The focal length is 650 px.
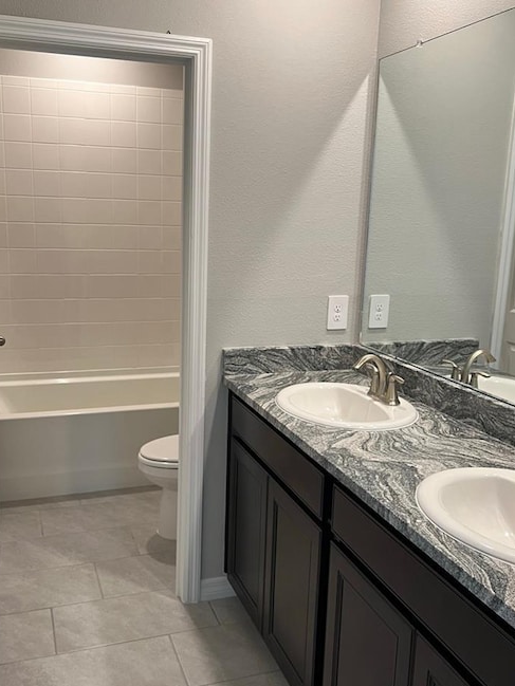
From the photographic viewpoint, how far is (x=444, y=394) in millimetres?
2088

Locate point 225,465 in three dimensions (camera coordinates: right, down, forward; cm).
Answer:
(-12, 48, 253)

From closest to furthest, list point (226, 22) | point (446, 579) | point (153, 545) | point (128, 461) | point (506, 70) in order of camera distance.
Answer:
point (446, 579) → point (506, 70) → point (226, 22) → point (153, 545) → point (128, 461)

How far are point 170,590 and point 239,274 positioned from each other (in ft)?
4.32

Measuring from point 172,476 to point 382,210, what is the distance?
146 centimetres

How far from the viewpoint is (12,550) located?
2892mm

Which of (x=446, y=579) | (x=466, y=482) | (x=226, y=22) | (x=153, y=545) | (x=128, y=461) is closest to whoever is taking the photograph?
(x=446, y=579)

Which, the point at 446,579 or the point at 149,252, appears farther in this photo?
the point at 149,252

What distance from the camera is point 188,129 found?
2233mm

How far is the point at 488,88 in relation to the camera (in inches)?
75.8

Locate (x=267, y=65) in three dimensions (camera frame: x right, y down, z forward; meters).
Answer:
(0.03, -0.96, 2.27)

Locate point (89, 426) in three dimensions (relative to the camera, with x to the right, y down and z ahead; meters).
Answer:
(-0.89, 0.44, 3.42)

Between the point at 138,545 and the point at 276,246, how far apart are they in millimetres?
1539

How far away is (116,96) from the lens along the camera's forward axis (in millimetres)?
3787

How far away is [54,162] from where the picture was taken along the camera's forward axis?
372 cm

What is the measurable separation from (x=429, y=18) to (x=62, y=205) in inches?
93.2

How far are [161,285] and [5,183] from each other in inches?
41.9

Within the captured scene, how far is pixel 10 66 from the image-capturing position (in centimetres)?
353

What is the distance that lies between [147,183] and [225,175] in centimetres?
177

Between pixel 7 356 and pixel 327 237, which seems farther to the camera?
pixel 7 356

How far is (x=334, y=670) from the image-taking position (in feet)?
5.56

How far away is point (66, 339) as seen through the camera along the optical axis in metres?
3.92
